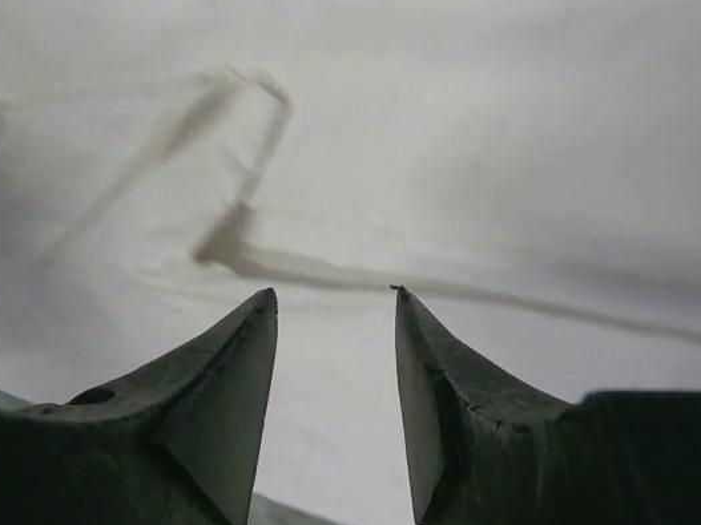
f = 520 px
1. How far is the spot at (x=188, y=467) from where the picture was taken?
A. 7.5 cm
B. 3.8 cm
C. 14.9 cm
A. 7.5 cm
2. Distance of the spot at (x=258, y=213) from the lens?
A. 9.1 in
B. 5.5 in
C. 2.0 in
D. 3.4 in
A. 9.1 in
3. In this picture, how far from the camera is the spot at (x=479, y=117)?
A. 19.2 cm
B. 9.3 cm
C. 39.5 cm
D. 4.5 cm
A. 19.2 cm
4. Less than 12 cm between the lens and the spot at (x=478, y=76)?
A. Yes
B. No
B. No
